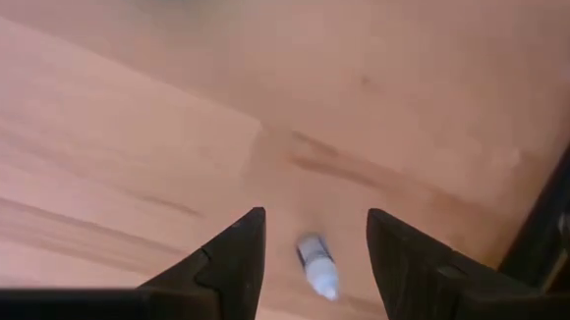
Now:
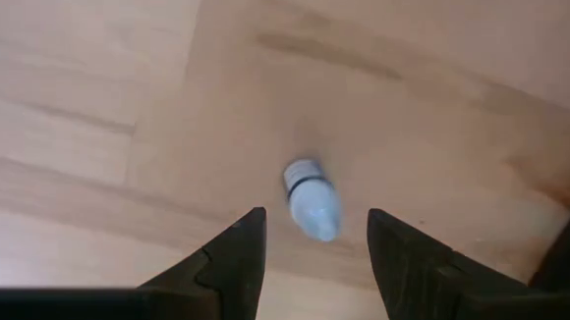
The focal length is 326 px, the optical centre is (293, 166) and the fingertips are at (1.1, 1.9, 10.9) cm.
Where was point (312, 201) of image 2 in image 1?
[321, 272]
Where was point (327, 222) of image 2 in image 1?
[331, 288]
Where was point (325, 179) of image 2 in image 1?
[327, 251]
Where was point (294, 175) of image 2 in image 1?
[306, 247]
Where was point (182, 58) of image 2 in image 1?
[241, 170]
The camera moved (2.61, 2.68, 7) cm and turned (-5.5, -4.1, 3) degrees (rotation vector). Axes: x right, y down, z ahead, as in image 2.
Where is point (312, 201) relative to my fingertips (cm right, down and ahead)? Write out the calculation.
Match in image 1: (321, 272)
Lens distortion: small
Corrected for the turn = (321, 272) rotated by (5.5, 4.1, -3) degrees = (348, 237)
Shift in x = 348 − 312 = 36 px
Pixels from centre = 348 − 293 = 55 px
Depth = (focal length × move right − pixels from centre × move ahead) ÷ shift = (326 × 2.61 − 55 × 7) ÷ 36 = (850.86 − 385) ÷ 36 = 465.86 ÷ 36 = 12.9 cm
Right of the camera = (x − centre x) × depth ÷ focal length = (312 − 293) × 12.9 ÷ 326 = 0.8 cm
Down from the camera = (y − centre y) × depth ÷ focal length = (201 − 166) × 12.9 ÷ 326 = 1.4 cm
From the fingertips = (right, down, depth) − fingertips = (0.8, 1.4, 12.9) − (1.1, 1.9, 10.9) = (-0.3, -0.5, 2.0) cm
Between the fingers? no
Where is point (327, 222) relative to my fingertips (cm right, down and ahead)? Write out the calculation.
Match in image 1: (331, 288)
Lens distortion: small
Corrected for the turn = (331, 288) rotated by (5.5, 4.1, -3) degrees = (359, 252)
Shift in x = 359 − 327 = 32 px
Pixels from centre = 359 − 293 = 66 px
Depth = (focal length × move right − pixels from centre × move ahead) ÷ shift = (326 × 2.61 − 66 × 7) ÷ 32 = (850.86 − 462) ÷ 32 = 388.86 ÷ 32 = 12.2 cm
Right of the camera = (x − centre x) × depth ÷ focal length = (327 − 293) × 12.2 ÷ 326 = 1.3 cm
Down from the camera = (y − centre y) × depth ÷ focal length = (222 − 166) × 12.2 ÷ 326 = 2.1 cm
From the fingertips = (right, down, depth) − fingertips = (1.3, 2.1, 12.2) − (1.1, 1.9, 10.9) = (0.2, 0.2, 1.3) cm
Between the fingers? maybe
